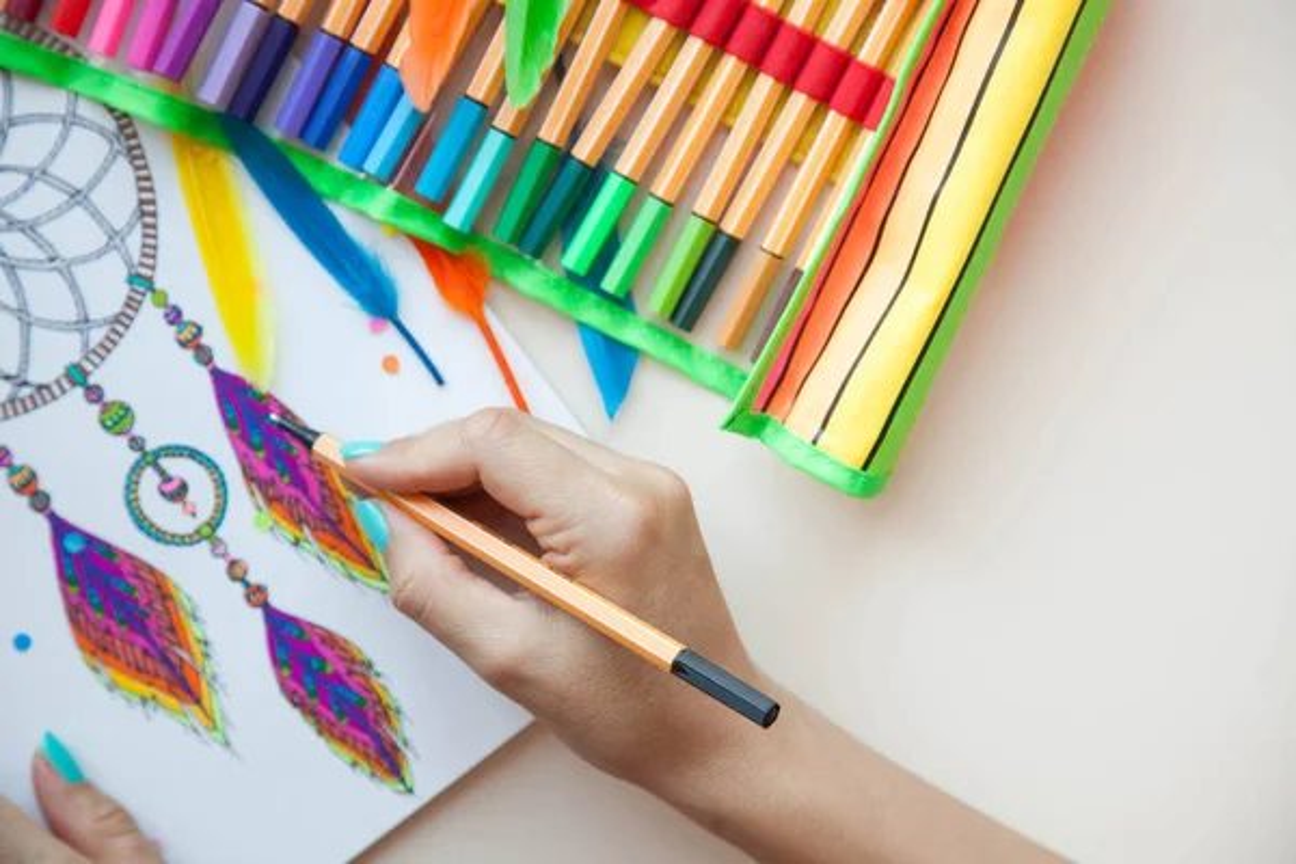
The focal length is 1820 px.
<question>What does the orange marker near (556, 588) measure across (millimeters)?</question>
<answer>Looks like 8 millimeters.</answer>
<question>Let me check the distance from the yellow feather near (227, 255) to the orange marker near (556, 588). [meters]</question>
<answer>About 0.150 meters.</answer>
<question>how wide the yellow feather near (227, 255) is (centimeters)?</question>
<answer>Around 1.5 centimeters across.</answer>
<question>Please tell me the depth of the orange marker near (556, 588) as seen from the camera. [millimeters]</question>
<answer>477 millimeters, roughly.</answer>
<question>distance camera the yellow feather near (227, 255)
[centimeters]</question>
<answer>The depth is 53.8 centimeters.</answer>
